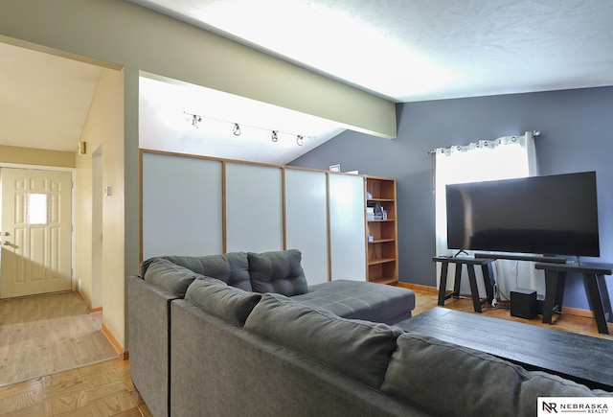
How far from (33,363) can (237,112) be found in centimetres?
373

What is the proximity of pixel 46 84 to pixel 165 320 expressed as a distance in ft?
11.1

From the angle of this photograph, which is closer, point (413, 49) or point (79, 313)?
point (413, 49)

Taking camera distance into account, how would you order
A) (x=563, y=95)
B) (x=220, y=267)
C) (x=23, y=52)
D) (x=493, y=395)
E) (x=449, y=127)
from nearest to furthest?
(x=493, y=395)
(x=220, y=267)
(x=23, y=52)
(x=563, y=95)
(x=449, y=127)

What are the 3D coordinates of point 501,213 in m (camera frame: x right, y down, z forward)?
(2.27, 0.06, 3.91)

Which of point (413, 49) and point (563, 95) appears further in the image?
point (563, 95)

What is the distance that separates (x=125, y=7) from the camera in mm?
2721

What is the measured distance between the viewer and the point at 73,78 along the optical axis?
3.60 meters

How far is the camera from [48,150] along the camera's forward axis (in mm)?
5023

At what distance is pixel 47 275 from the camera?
497 cm

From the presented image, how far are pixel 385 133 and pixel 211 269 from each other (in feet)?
12.2

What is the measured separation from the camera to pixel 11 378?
236 centimetres

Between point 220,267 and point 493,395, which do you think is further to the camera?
point 220,267

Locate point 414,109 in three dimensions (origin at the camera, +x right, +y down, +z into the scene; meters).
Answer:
(1.69, -1.55, 5.26)

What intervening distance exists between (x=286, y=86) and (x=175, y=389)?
3.20 metres

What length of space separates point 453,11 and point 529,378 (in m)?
2.52

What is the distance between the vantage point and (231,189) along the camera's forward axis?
3.46m

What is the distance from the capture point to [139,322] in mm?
2021

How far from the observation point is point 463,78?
12.3 feet

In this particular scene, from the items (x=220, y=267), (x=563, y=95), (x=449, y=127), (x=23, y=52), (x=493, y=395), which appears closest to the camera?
(x=493, y=395)

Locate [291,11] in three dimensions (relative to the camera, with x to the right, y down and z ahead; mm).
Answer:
(-119, -1577, 2693)

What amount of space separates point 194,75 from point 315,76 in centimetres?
161

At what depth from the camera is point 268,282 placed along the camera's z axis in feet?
9.32
